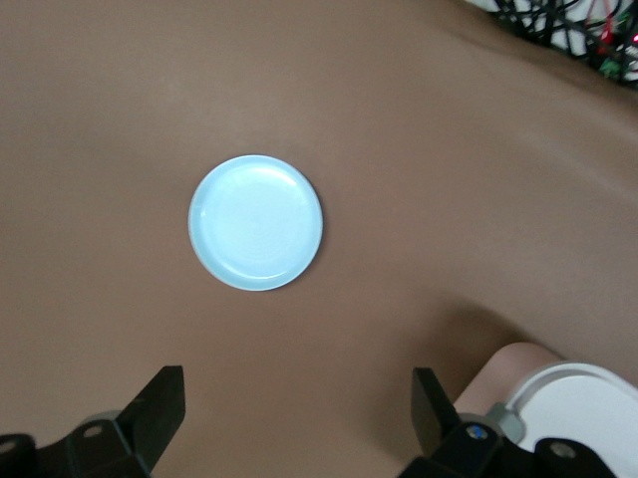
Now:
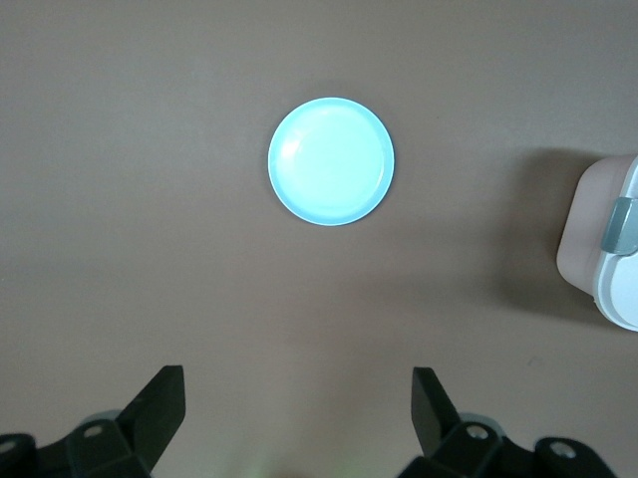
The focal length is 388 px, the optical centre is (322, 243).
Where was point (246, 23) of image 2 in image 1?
[233, 53]
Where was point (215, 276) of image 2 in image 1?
[104, 280]
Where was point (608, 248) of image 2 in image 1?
hidden
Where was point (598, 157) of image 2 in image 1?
[524, 337]
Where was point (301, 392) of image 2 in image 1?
hidden
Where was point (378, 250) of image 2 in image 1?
[269, 327]
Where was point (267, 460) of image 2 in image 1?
out of view
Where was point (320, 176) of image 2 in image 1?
[242, 231]
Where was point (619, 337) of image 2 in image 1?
out of view
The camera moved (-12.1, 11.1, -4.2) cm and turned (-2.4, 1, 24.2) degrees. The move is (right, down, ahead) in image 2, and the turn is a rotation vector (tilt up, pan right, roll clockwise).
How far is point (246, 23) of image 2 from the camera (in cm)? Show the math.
Same point in image 1: (233, 53)
Lens distortion: small
Without the rotation = (233, 53) rotated by (2.4, -1, -24.2) degrees = (149, 88)
Disparity in x = 149 - 246 = -97 px
Pixels from centre = 149 - 322 = -173 px
Depth = (focal length · move right - pixels from centre · move ahead) / disparity = (388 · (-12.1) - (-173) · (-4.2)) / (-97) = (-4694.8 - 726.6) / (-97) = -5421.4 / (-97) = 55.9 cm
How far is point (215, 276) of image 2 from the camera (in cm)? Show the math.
Same point in image 1: (104, 280)
Lens distortion: small
Without the rotation = (104, 280) rotated by (2.4, -1, -24.2) degrees = (128, 352)
Disparity in x = 128 - 215 = -87 px
Pixels from centre = 128 - 322 = -194 px
Depth = (focal length · move right - pixels from centre · move ahead) / disparity = (388 · (-12.1) - (-194) · (-4.2)) / (-87) = (-4694.8 - 814.8) / (-87) = -5509.6 / (-87) = 63.3 cm
